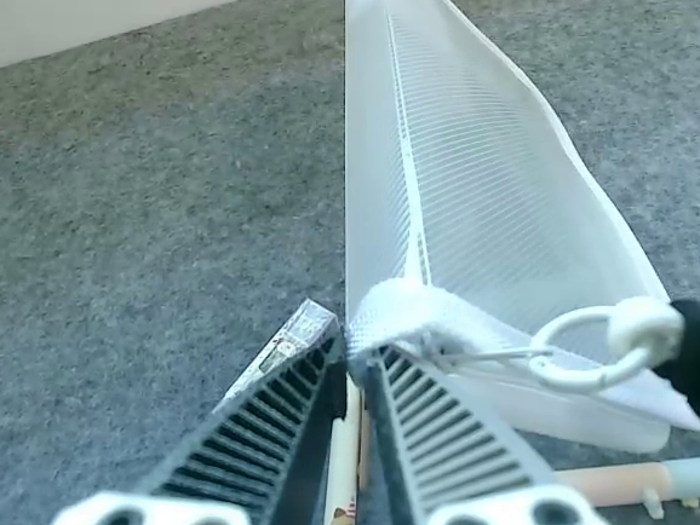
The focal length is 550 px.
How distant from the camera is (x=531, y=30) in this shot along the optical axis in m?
0.37

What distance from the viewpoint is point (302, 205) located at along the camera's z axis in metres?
0.29

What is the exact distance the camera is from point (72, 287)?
27.3cm

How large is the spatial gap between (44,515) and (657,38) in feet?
1.38

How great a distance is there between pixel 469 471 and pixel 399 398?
27 millimetres

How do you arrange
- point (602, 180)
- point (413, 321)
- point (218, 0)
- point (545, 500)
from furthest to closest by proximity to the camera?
1. point (218, 0)
2. point (602, 180)
3. point (413, 321)
4. point (545, 500)

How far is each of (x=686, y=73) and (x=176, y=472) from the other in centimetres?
36.3

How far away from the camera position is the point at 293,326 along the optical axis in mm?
244

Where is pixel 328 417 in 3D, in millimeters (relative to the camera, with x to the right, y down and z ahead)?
(-5, 34, 119)

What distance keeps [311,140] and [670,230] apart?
19.4 centimetres

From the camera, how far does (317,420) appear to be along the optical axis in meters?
0.11

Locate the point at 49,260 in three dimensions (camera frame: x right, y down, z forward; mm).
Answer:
(-154, -1, 286)

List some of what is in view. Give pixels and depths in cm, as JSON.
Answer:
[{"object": "cream pencil", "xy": [342, 484], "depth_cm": 20.4}, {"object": "light pen", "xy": [655, 476], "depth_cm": 18.9}]

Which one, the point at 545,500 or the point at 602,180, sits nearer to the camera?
the point at 545,500

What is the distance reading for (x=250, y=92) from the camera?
35.9 cm

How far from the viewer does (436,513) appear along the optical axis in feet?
0.24

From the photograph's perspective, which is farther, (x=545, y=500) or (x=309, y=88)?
(x=309, y=88)

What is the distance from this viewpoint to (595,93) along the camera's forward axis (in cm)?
32.4
